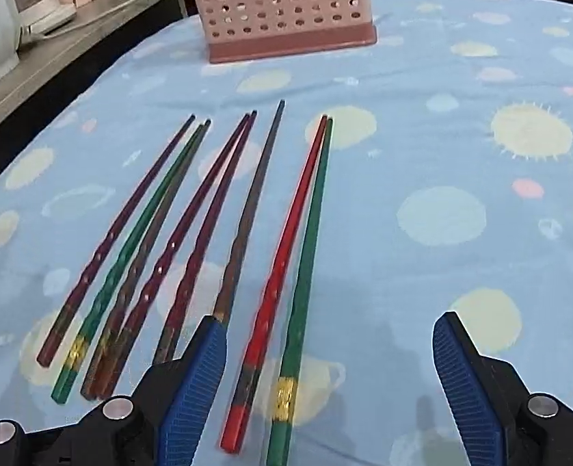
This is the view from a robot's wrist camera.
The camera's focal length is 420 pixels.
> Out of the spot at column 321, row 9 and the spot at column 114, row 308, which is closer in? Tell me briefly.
That would be the spot at column 114, row 308.
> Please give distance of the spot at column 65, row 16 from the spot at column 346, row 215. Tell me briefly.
The distance is about 64.4 centimeters.
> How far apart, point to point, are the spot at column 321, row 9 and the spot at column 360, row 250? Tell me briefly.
roughly 28.2 centimeters
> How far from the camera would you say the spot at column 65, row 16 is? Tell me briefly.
Depth: 58.1 centimeters.
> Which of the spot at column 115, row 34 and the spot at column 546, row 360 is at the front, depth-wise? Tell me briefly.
That would be the spot at column 546, row 360.
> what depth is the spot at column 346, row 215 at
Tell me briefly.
It's 23.9 centimeters away.
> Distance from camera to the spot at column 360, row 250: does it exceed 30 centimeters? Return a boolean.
False
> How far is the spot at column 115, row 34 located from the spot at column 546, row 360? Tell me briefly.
Just about 65.6 centimeters.
